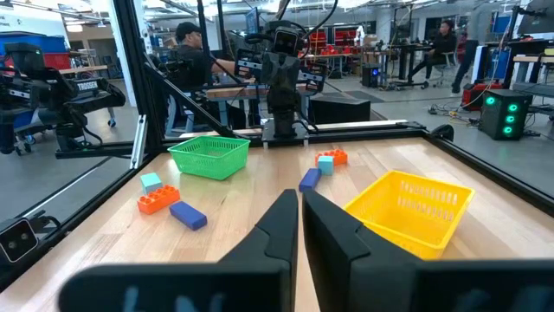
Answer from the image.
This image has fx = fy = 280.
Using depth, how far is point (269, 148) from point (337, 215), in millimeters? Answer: 648 millimeters
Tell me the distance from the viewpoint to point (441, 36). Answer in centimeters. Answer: 465.5 centimeters
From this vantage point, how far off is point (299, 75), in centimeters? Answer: 59.9 centimeters
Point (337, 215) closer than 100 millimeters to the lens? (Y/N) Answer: Y
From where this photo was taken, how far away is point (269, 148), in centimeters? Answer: 72.7 centimeters
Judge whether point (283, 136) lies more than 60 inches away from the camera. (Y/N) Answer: N
